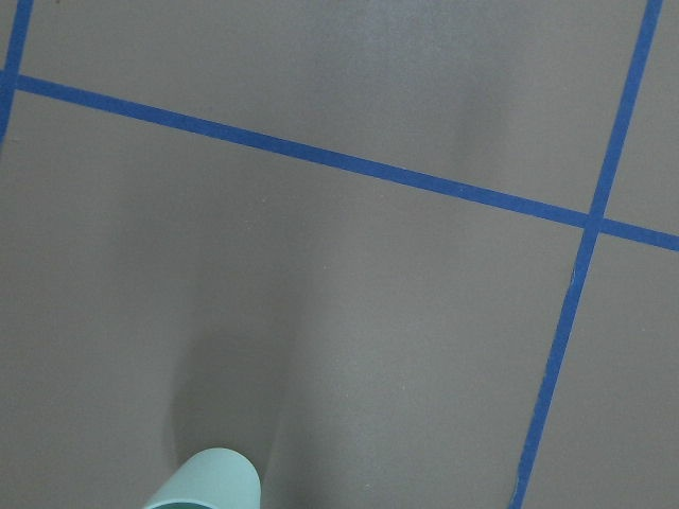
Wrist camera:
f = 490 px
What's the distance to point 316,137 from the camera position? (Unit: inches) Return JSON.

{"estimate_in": 12.8}

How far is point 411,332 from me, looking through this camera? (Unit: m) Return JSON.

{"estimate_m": 0.335}

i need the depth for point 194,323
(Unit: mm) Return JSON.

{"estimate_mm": 334}

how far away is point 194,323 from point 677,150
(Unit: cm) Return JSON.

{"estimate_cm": 34.6}

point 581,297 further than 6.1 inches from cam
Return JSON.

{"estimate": true}

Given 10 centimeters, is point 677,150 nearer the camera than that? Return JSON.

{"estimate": false}

